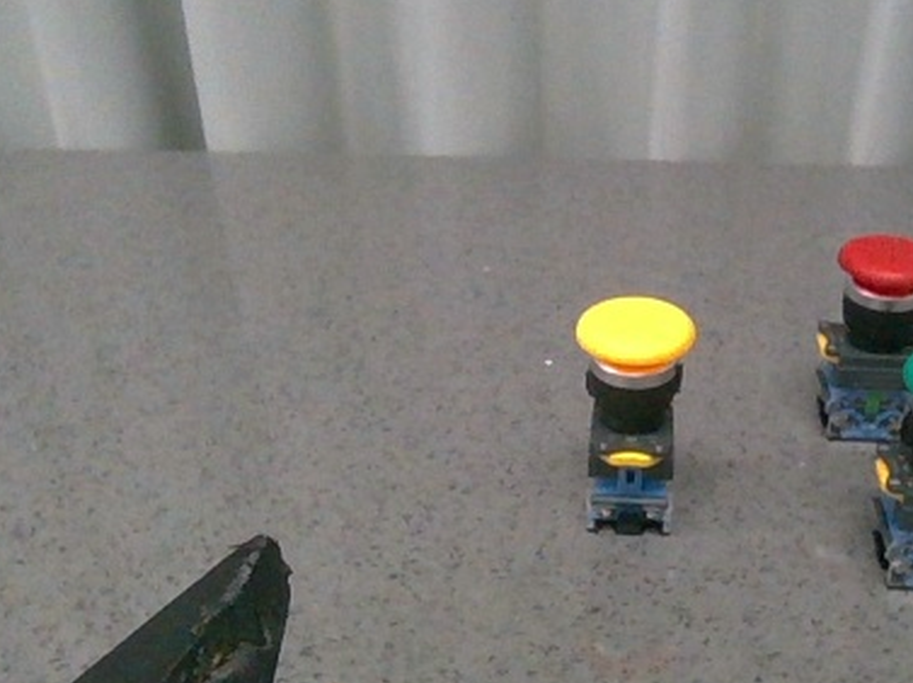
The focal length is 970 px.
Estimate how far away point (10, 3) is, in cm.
64.0
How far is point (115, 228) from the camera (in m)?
0.558
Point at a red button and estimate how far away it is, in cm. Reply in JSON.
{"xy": [887, 262], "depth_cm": 35.4}
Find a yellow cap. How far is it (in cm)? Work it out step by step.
Position in the image: (623, 333)
Opposite edges: (577, 334), (696, 334)
Size in the image = 696 - 577 = 119 px
Physical size ≈ 3.8 cm
Depth = focal length × physical size / size in the image = 970 × 3.8 / 119 = 31.0 cm
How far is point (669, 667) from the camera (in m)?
0.278
